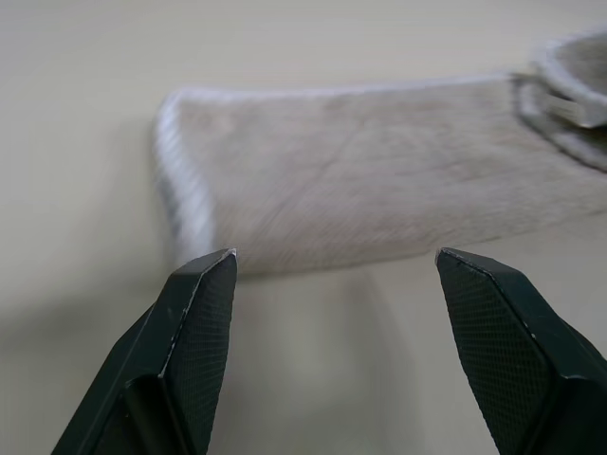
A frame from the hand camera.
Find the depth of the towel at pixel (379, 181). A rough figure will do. 7 in
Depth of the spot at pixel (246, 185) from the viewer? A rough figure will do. 6 in
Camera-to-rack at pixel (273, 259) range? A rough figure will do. not visible
